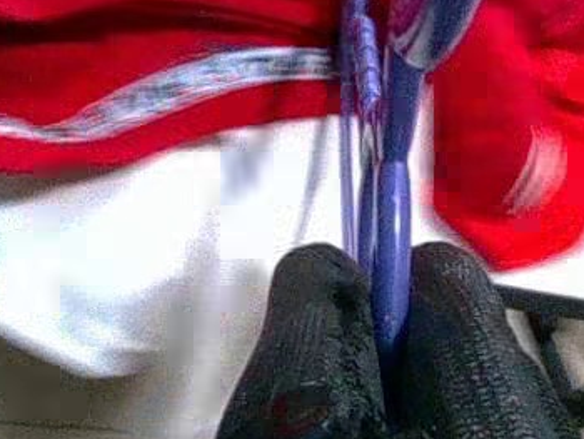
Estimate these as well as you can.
Question: So how far away from us is the spot at pixel 75,109 in this picture, in m?
Answer: around 0.219 m

Question: So how far away from us is the spot at pixel 364,396 in this picture, in m?
Answer: around 0.063 m

Question: So how far away from us is the spot at pixel 169,25 in this picture, in m?
Answer: around 0.223 m

Question: So how far away from us is the spot at pixel 157,216 in this picture, in m?
Answer: around 0.219 m

Question: So how far away from us is the spot at pixel 74,216 in this picture, in m?
Answer: around 0.217 m

